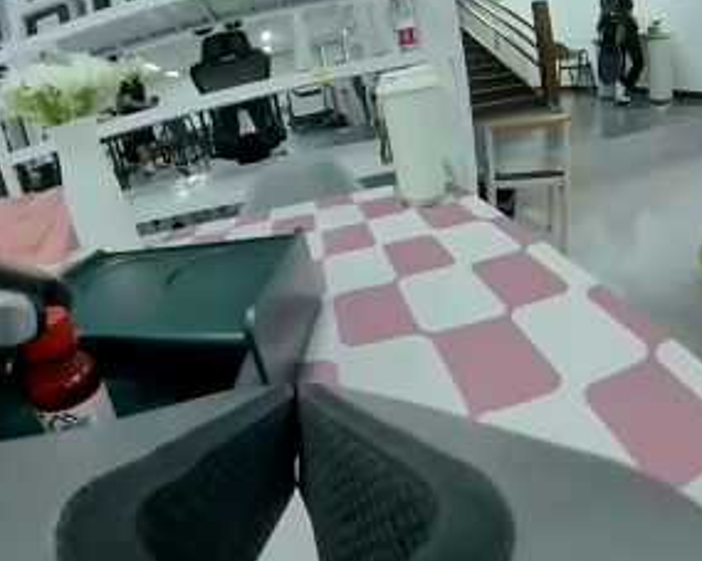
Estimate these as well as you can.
Prompt: Which one is closer to the lens, the surface at column 260, row 179 or the surface at column 505, row 87, in this image? Reply in plain English.
Response: It's the surface at column 260, row 179.

Prompt: Say the depth of the surface at column 401, row 137. Reply in plain English.
Response: Approximately 49.2 centimeters.

Prompt: Which of the two, the surface at column 463, row 208 or the surface at column 144, row 30, is further from the camera? Reply in plain English.
Response: The surface at column 144, row 30 is the more distant one.

Prompt: Which one is farther, camera-wise: the surface at column 285, row 198 or the surface at column 97, row 203? Reply in plain English.
Response: The surface at column 285, row 198 is more distant.

Prompt: In three-dimensional space, how far apart are the surface at column 260, row 179 and the surface at column 401, row 137? Reply in plain English.
Response: My estimate is 63.2 centimeters.

